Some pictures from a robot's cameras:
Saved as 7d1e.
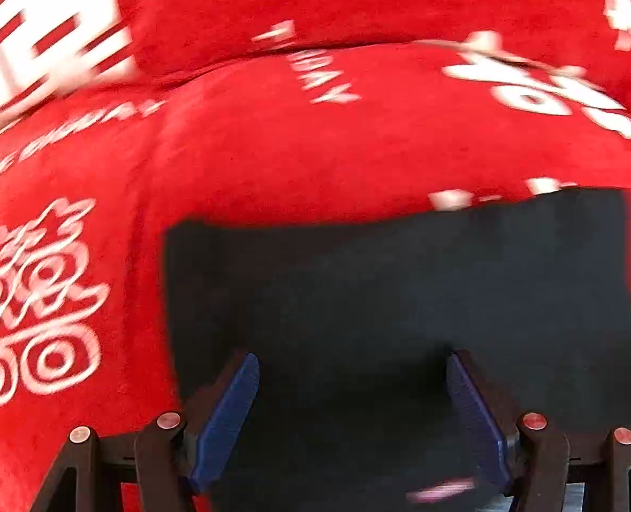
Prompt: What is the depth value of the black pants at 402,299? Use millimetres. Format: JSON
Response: {"estimate_mm": 136}

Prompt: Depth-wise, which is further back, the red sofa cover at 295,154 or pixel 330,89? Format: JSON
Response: {"estimate": "pixel 330,89"}

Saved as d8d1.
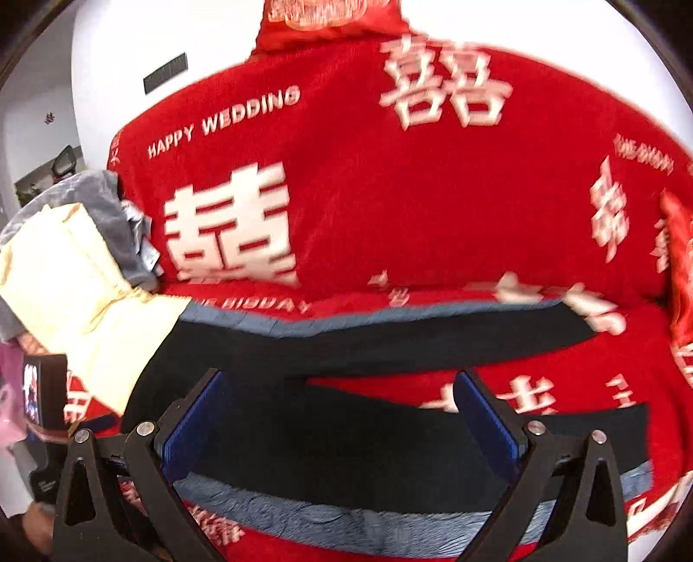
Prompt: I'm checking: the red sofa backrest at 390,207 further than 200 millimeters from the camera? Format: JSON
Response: {"estimate": true}

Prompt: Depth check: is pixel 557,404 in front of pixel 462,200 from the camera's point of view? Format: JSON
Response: {"estimate": true}

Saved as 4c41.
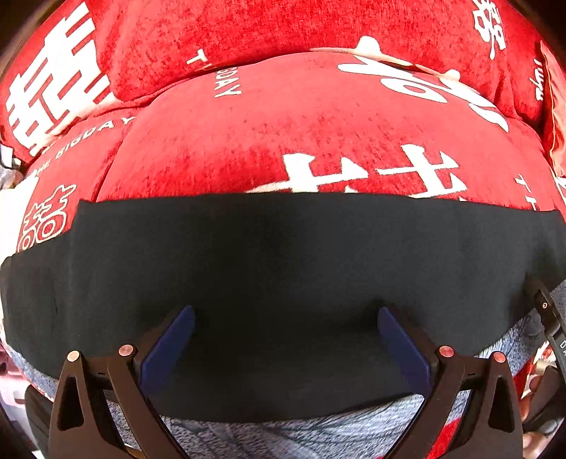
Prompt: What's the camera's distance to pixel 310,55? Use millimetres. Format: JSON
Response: {"estimate_mm": 239}

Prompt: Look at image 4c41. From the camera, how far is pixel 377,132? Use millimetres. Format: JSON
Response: {"estimate_mm": 172}

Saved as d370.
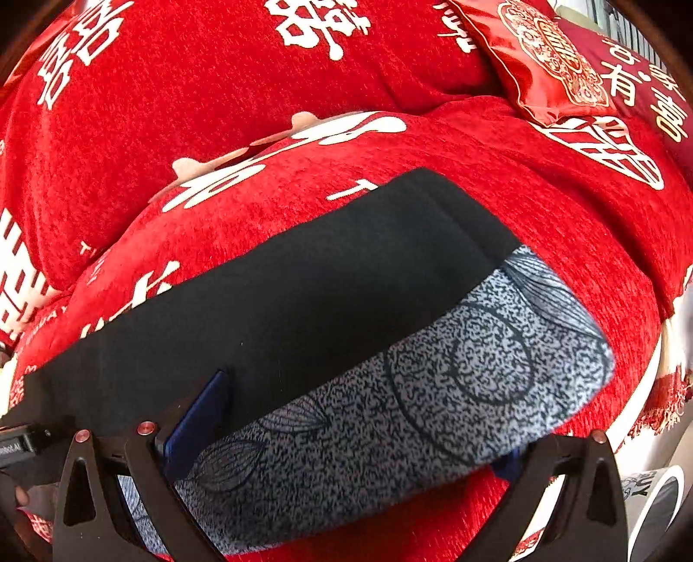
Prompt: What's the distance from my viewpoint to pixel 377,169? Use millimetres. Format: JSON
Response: {"estimate_mm": 222}

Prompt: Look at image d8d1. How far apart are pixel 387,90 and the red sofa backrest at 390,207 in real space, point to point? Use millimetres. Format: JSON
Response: {"estimate_mm": 258}

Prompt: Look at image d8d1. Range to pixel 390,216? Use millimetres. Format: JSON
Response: {"estimate_mm": 502}

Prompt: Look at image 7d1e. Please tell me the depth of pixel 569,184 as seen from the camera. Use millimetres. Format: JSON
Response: {"estimate_mm": 256}

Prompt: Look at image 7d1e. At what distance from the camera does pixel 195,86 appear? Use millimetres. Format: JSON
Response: {"estimate_mm": 348}

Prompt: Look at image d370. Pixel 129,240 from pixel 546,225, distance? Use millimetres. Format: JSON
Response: {"estimate_mm": 494}

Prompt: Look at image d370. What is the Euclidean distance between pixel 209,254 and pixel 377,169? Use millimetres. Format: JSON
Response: {"estimate_mm": 163}

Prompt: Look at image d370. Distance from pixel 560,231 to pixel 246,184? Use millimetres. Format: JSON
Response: {"estimate_mm": 312}

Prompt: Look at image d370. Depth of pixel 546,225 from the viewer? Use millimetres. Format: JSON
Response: {"estimate_mm": 141}

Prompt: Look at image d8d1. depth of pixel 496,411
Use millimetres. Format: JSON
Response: {"estimate_mm": 75}

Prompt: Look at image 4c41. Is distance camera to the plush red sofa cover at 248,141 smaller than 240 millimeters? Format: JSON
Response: {"estimate": true}

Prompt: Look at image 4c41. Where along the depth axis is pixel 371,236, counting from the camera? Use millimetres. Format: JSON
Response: {"estimate_mm": 118}

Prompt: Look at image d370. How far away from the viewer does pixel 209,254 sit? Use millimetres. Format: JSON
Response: {"estimate_mm": 194}

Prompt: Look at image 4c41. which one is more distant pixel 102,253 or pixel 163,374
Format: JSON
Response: {"estimate": "pixel 102,253"}

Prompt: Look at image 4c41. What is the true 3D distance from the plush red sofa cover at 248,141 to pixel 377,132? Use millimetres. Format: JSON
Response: {"estimate_mm": 118}

